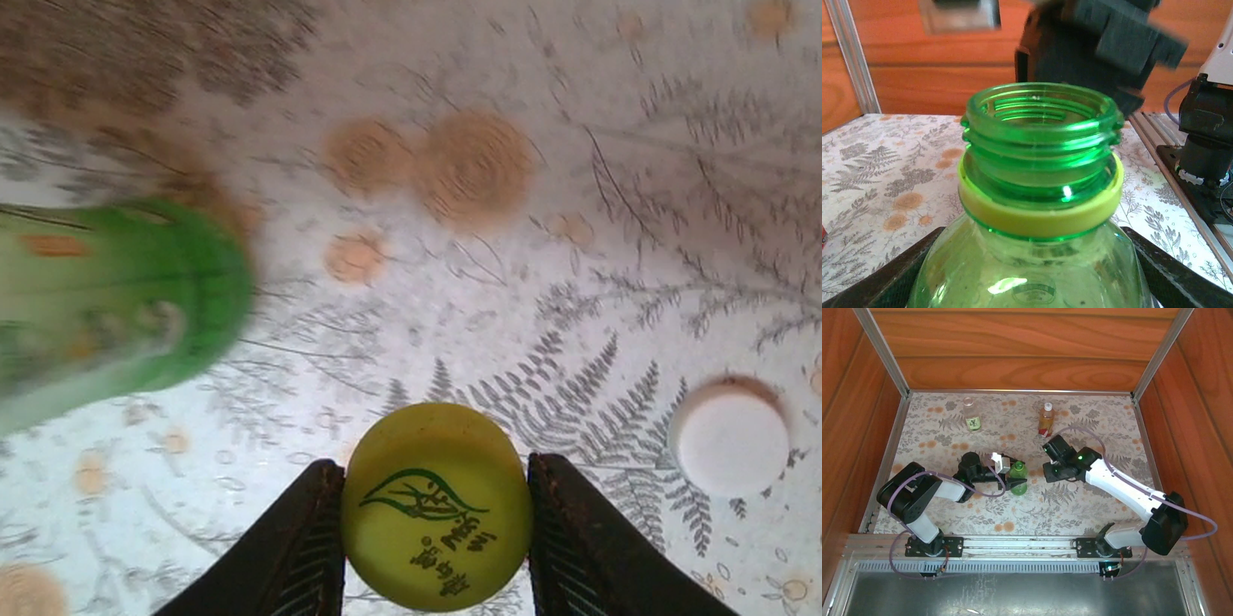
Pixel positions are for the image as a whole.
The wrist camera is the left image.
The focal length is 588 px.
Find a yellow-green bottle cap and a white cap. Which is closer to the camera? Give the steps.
Yellow-green bottle cap: pixel (436, 506), depth ≈ 8.6 cm
White cap: pixel (730, 440), depth ≈ 20.8 cm
Depths: 8.6 < 20.8
Answer: yellow-green bottle cap
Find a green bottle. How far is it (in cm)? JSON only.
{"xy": [80, 307], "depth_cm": 13.5}
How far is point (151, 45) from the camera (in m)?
0.230
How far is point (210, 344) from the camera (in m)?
0.201
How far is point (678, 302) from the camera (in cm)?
21.7
